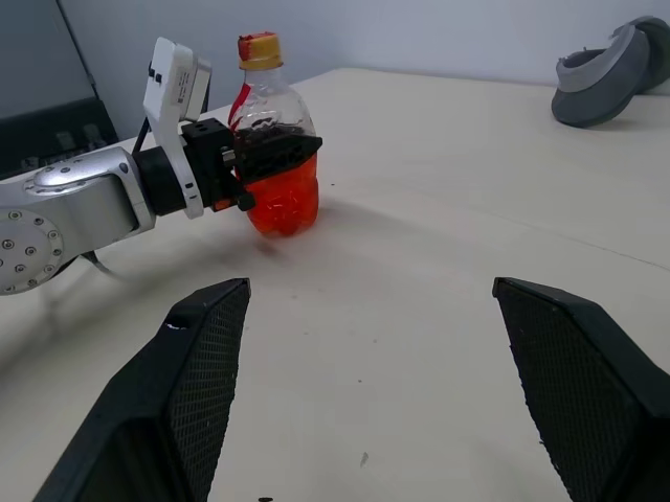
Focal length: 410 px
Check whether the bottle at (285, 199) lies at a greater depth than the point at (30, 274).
yes
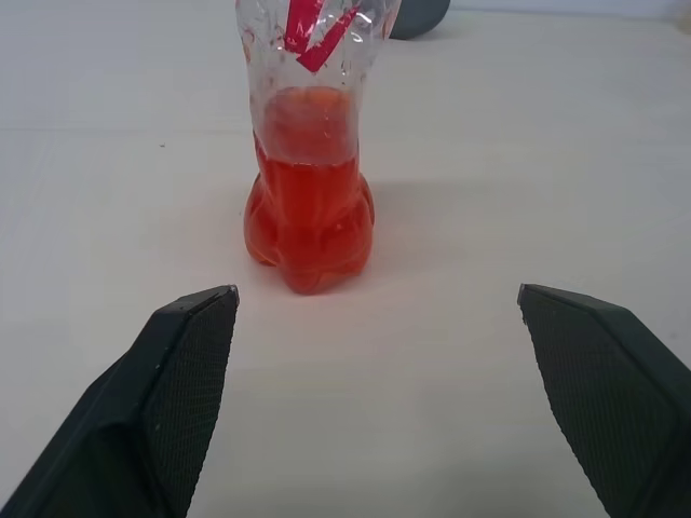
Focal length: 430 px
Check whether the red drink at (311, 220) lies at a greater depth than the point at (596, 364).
yes
